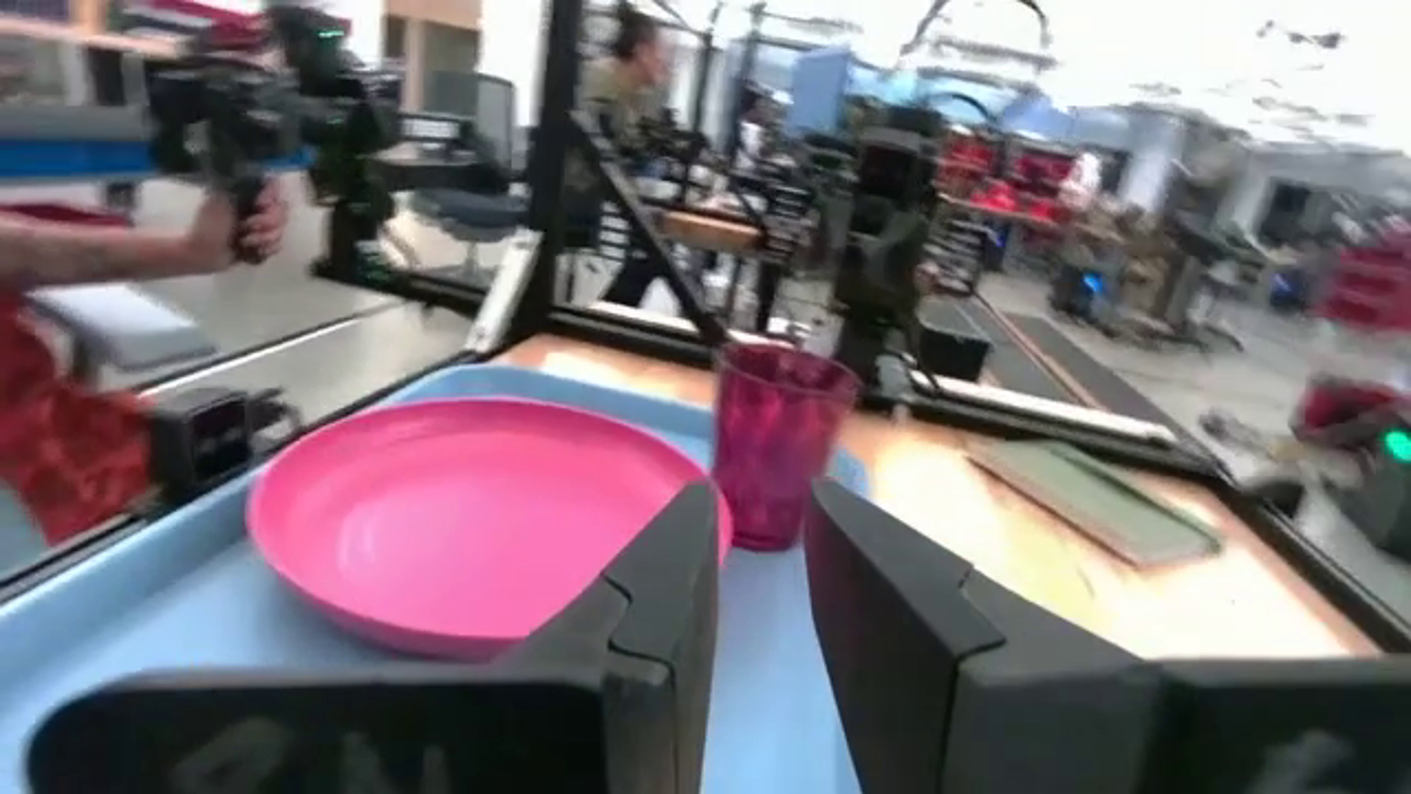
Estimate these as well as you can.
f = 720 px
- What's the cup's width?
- 7.2 cm.
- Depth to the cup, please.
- 42.9 cm.
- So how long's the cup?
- 13.2 cm.
